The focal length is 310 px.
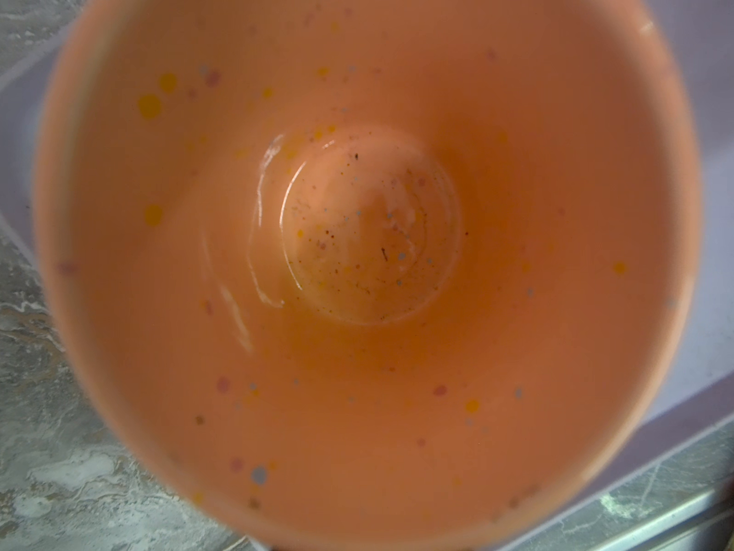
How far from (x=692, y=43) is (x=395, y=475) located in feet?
0.625

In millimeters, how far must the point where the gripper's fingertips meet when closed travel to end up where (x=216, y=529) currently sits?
127

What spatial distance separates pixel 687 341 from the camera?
14.7 cm

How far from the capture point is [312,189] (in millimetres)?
118

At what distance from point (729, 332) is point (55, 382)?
321 mm

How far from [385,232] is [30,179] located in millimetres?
146

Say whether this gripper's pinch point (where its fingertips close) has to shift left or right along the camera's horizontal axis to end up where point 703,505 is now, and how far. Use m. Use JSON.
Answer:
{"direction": "right", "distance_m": 0.183}

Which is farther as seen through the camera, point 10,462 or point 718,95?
point 10,462

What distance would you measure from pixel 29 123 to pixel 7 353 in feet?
0.319

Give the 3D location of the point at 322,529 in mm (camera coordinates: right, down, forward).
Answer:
(-7, 38, 50)

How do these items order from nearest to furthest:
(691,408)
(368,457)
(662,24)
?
1. (368,457)
2. (662,24)
3. (691,408)

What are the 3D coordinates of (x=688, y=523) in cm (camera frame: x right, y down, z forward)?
(17.8, 12.8, 16.9)

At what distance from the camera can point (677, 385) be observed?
150 millimetres

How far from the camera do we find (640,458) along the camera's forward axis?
147 mm

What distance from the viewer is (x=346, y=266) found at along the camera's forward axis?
12.3cm

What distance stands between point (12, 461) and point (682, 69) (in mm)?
347

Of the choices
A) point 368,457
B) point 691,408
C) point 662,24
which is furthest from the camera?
point 691,408

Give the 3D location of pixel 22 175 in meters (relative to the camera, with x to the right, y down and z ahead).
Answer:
(-0.138, -0.038, 0.125)

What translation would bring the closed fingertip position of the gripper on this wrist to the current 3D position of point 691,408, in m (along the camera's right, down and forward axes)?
(0.157, 0.012, 0.053)

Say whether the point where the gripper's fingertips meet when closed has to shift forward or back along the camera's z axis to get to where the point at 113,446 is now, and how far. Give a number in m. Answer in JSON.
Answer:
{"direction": "forward", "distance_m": 0.057}

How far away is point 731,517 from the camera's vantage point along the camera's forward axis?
169 millimetres

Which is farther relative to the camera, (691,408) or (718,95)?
(691,408)

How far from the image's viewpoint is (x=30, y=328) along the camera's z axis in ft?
0.466

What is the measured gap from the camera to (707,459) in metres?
0.162

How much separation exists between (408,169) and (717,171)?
5.50 inches

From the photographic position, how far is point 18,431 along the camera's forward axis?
15.1 centimetres

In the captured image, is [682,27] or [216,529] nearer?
[682,27]
